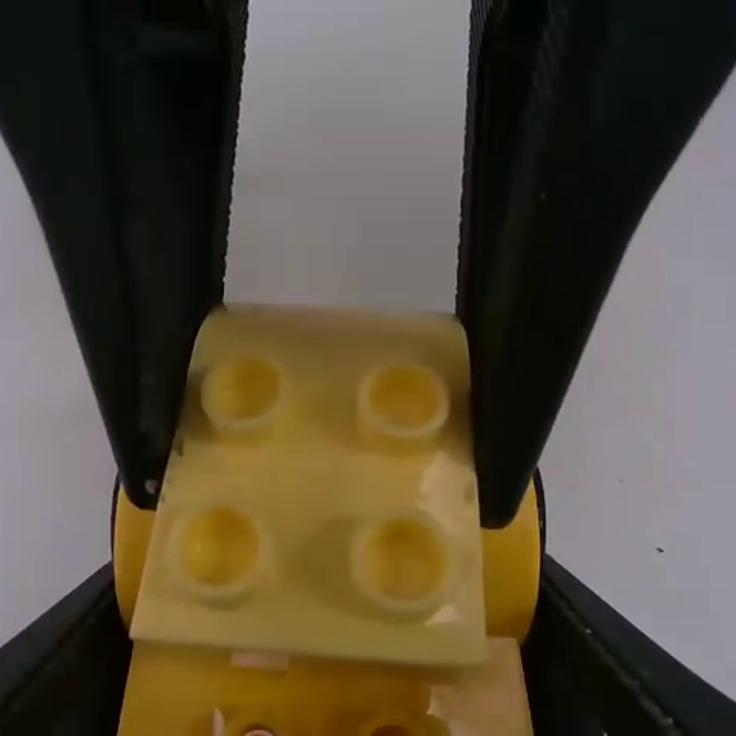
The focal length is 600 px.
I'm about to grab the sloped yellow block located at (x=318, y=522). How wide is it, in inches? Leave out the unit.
1.3
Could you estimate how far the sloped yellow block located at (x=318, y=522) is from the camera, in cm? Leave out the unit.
6.2
